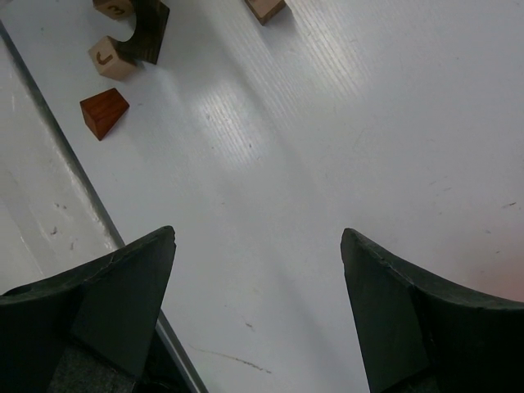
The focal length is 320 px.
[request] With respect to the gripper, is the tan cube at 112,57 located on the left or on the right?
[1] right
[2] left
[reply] 2
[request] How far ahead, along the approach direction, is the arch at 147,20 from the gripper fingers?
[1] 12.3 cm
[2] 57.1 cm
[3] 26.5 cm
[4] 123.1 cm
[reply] 3
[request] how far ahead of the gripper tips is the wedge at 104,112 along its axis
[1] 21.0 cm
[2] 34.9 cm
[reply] 1
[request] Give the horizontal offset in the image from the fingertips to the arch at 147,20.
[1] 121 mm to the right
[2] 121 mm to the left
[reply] 2
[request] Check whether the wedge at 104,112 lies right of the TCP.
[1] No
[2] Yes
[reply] 1
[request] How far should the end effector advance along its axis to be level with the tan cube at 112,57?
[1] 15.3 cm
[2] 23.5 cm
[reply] 2
